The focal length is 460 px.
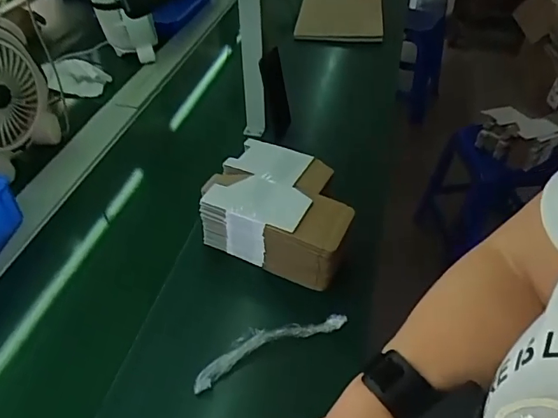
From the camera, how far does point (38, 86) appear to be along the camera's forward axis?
3.042ft

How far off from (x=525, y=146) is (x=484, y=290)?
111.3 cm

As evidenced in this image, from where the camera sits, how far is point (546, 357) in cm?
20.4

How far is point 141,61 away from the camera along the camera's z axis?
1.266 metres

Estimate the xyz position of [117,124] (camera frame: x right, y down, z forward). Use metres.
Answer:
(-0.409, -0.214, 1.177)

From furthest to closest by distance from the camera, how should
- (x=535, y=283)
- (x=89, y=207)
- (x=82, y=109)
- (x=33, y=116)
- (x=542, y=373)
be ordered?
(x=89, y=207), (x=82, y=109), (x=33, y=116), (x=535, y=283), (x=542, y=373)

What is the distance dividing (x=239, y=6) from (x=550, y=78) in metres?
2.009

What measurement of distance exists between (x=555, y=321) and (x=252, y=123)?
0.919m

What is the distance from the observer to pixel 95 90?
117.1 cm

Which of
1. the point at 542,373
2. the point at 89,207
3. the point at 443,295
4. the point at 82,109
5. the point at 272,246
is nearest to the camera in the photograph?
the point at 542,373

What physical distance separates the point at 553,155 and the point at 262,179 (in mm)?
1041

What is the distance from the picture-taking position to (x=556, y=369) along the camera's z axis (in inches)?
7.71

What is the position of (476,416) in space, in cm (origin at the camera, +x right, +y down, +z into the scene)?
(13.1, 13.8, 30.9)

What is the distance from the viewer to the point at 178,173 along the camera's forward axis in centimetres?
154.5

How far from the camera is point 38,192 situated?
117.5 centimetres

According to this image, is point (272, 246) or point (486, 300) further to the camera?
point (272, 246)

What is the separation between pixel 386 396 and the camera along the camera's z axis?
1.114 ft

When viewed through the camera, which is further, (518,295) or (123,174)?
(123,174)

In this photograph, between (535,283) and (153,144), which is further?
(153,144)

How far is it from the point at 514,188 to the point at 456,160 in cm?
25.0

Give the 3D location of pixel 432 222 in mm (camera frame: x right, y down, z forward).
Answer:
(615, 52, 1867)

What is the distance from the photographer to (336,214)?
651mm

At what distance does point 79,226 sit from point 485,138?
124.1 centimetres
